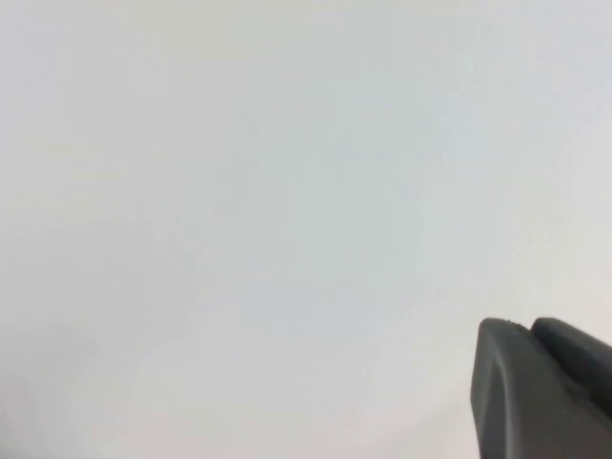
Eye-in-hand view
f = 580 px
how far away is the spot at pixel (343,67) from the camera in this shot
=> I'd estimate 0.477 m.
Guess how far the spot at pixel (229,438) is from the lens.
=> About 0.630 m from the camera.
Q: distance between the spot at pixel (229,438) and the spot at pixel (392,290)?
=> Roughly 0.250 m.
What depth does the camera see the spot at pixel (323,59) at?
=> About 0.476 m.
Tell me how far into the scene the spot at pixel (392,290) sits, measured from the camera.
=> 0.542 m.
